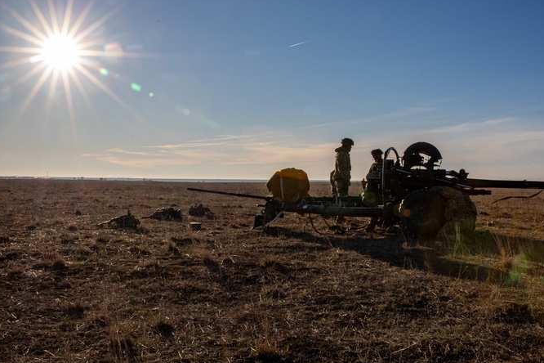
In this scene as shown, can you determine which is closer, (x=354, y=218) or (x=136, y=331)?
(x=136, y=331)

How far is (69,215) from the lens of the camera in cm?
2179

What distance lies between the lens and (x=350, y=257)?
985 centimetres

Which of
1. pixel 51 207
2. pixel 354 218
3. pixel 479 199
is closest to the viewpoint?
pixel 354 218

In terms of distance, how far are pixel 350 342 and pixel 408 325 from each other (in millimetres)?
885

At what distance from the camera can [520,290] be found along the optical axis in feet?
20.1

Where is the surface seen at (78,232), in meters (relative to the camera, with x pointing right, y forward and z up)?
(-6.47, 15.20, -1.74)

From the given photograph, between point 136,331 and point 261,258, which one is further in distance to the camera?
point 261,258

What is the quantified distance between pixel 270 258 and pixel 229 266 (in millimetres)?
918

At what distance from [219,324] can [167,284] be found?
2.62 m

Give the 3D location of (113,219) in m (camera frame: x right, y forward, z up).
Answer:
(-6.02, 17.03, -1.46)

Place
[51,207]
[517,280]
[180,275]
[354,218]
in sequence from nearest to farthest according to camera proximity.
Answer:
[517,280], [180,275], [354,218], [51,207]

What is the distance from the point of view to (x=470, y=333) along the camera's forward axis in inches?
184

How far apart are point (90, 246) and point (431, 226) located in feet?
30.9

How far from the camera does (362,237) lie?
12.9 meters

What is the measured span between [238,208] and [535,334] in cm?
2290

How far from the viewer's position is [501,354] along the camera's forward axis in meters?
4.13

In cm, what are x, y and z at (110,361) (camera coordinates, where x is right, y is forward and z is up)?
(-169, 475, -192)

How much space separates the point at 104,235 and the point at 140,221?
14.9ft

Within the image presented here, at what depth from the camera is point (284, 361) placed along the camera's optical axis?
4451mm

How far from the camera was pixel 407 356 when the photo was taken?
4.31m

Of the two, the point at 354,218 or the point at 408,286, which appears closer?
the point at 408,286

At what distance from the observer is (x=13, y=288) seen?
321 inches
